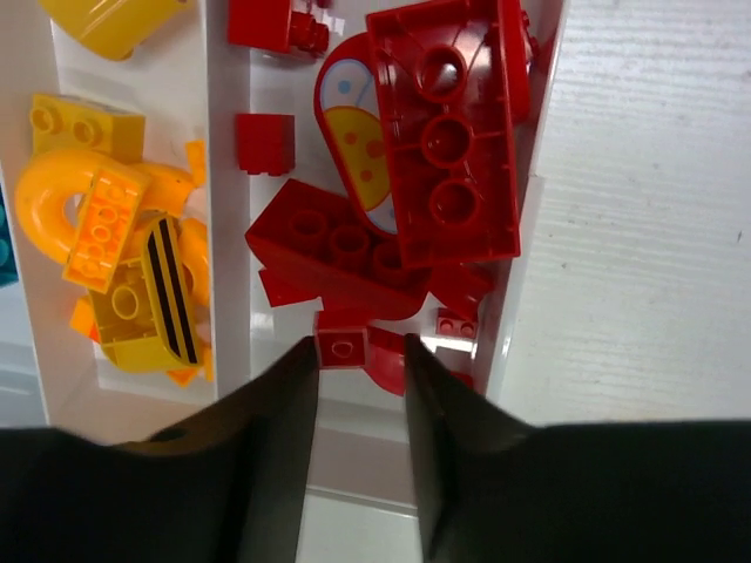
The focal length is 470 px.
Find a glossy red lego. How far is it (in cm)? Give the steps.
Pixel: (437, 52)
Opposite edges: (384, 137), (512, 125)
Size in pixels = sqrt((512 - 384)**2 + (137 - 125)**2) = 129 px
True size ~ 3.1 cm
Distance from the camera = focal length * true size / size in pixels = 470 * 3.1 / 129 = 11.3 cm
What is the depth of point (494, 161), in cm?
11.7
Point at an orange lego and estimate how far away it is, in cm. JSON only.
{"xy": [66, 122], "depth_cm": 16.5}
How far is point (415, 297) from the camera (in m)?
0.148
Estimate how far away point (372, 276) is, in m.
0.153
